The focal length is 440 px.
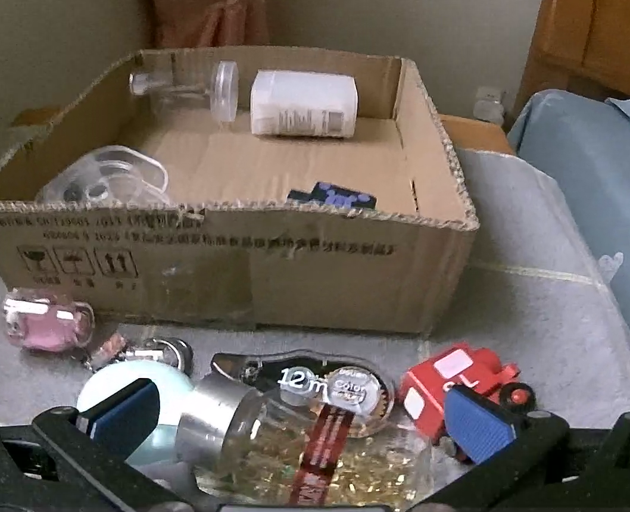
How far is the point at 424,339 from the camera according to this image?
0.757 feet

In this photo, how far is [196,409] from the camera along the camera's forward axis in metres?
0.154

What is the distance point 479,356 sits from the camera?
197 millimetres

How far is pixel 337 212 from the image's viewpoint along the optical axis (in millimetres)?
174

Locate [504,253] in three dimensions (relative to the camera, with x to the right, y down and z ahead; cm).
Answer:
(13.1, -0.3, 28.9)

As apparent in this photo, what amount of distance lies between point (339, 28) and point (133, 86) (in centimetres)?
90.9

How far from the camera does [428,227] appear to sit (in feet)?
0.580

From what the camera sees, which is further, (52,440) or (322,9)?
(322,9)

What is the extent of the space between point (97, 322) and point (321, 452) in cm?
15.2

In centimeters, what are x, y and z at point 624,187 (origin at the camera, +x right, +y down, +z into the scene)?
(52.7, -12.5, 61.6)

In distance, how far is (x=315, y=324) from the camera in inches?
8.75

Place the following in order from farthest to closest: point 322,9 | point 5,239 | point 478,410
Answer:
point 322,9 → point 5,239 → point 478,410

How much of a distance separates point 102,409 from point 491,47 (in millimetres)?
1271

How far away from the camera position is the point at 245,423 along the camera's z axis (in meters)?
0.151

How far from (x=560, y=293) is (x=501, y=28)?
1056 mm

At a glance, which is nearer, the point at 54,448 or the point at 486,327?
the point at 54,448

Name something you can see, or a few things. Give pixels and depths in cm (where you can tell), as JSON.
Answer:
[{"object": "toy truck", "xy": [439, 390]}, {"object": "white bottle", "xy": [304, 103], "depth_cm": 33.1}, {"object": "cardboard box", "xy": [224, 255], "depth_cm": 19.1}, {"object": "round lid", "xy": [108, 388]}, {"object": "keychain", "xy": [45, 326], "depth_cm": 19.9}]

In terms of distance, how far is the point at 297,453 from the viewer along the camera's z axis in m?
0.144
